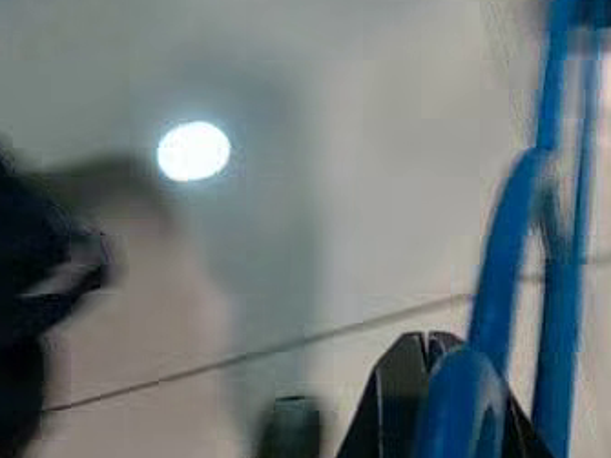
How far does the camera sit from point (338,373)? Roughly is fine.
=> 67 centimeters.
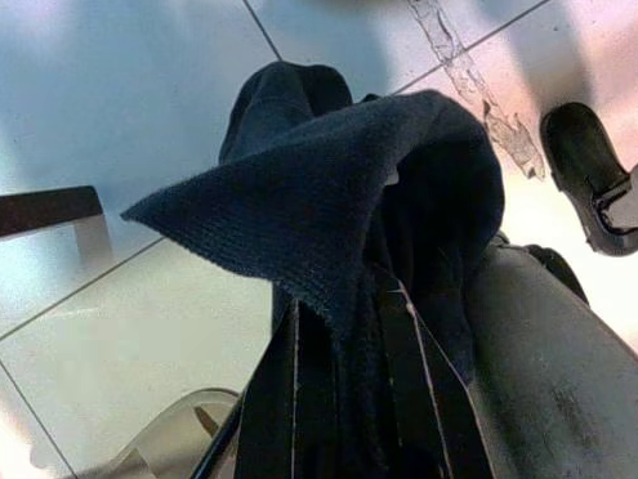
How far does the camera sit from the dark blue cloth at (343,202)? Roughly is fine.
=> 8 centimeters.
